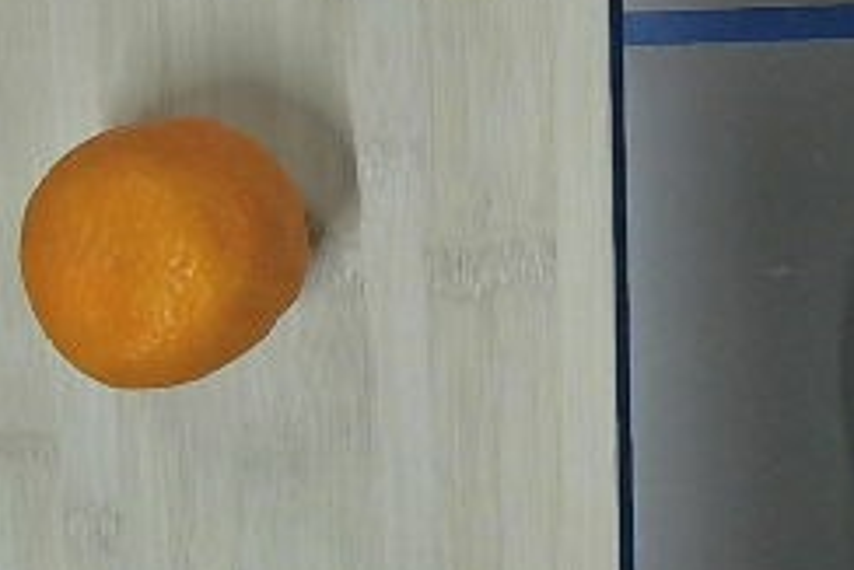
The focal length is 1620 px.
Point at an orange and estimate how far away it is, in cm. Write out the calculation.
Position in the image: (162, 236)
Endpoints: (35, 313), (292, 185)
Size in the image = sqrt((292 - 35)^2 + (313 - 185)^2) = 287 px
Physical size: about 7.7 cm
Distance = focal length * physical size / size in the image = 1620 * 7.7 / 287 = 43.5 cm
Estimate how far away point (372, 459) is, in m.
0.497
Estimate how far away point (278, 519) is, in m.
0.502
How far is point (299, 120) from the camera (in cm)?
48.3
